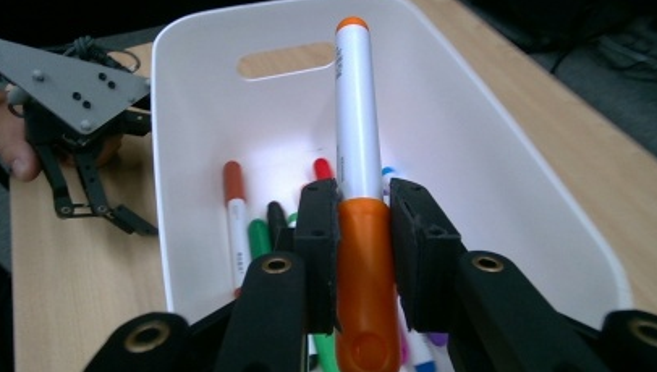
Say how much deeper the surface at (x=656, y=63) sits than the surface at (x=13, y=57).
[1] 123.6 inches
[2] 78.8 inches
[3] 50.3 inches
[4] 32.1 inches
Answer:
[3] 50.3 inches
Say how much deeper the surface at (x=287, y=144) sits than the orange-capped white marker at (x=356, y=126).
[1] 19.7 inches
[2] 9.7 inches
Answer:
[2] 9.7 inches
Say how much deeper the surface at (x=31, y=211) sits than the surface at (x=230, y=68).
[1] 1.1 inches
[2] 2.7 inches
[3] 1.8 inches
Answer:
[3] 1.8 inches
